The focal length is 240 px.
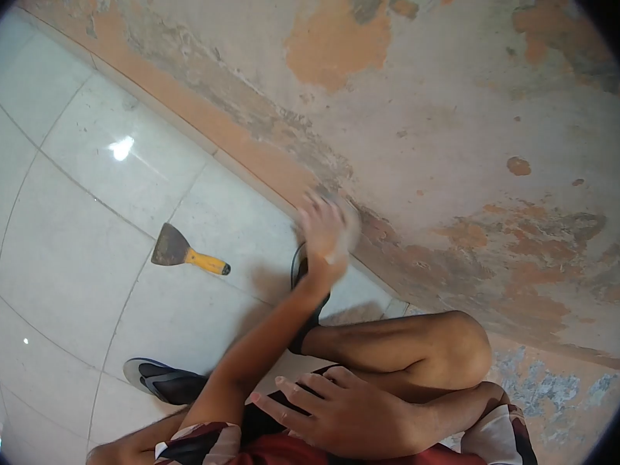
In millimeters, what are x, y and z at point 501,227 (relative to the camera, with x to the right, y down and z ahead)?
(195, -6, 185)

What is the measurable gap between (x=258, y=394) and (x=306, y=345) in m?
0.33

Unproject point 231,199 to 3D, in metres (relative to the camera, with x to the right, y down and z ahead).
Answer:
(-0.176, -0.075, 0.518)

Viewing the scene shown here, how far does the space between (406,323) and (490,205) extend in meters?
0.28

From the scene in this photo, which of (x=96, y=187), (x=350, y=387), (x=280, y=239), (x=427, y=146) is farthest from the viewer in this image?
(x=280, y=239)

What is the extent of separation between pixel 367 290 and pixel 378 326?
14.32 inches

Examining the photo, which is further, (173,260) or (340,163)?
(173,260)

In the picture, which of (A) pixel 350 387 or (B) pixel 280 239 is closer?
(A) pixel 350 387

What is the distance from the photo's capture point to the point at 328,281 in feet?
1.40

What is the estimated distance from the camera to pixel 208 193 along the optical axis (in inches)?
19.26

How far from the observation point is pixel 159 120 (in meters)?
0.40

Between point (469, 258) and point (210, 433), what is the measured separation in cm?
41.6

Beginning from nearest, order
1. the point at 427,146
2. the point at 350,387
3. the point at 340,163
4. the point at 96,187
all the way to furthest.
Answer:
the point at 427,146, the point at 350,387, the point at 340,163, the point at 96,187

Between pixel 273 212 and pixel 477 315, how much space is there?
562 millimetres

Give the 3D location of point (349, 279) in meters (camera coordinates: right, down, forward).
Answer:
(0.126, 0.148, 0.733)

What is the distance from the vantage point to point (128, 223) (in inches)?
15.61

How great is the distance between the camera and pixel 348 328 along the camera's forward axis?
1.593 feet

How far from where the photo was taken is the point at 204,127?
0.36 meters

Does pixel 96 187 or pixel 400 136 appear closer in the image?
pixel 400 136

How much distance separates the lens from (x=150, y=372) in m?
0.40

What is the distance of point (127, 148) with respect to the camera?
1.205ft

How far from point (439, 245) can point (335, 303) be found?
46.6 cm

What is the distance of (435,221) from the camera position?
259 millimetres
